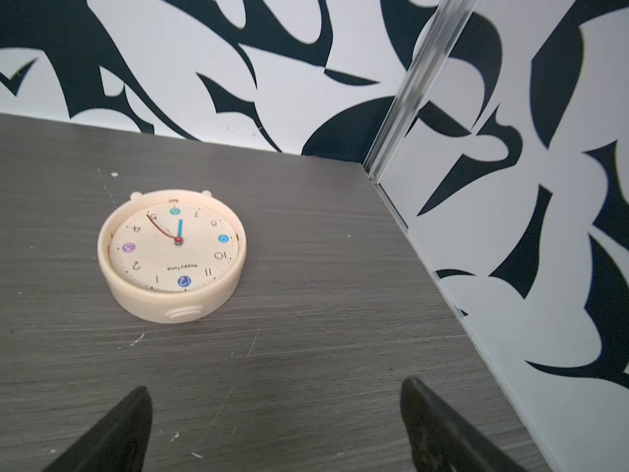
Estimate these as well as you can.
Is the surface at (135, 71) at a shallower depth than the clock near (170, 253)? no
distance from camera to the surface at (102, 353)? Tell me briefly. Looks like 175 millimetres.
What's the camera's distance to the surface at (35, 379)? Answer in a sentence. It's about 153 millimetres away.
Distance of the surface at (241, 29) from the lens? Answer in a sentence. I'd estimate 354 millimetres.
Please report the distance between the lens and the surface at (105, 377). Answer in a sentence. Its depth is about 167 millimetres.
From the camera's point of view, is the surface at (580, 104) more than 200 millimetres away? yes
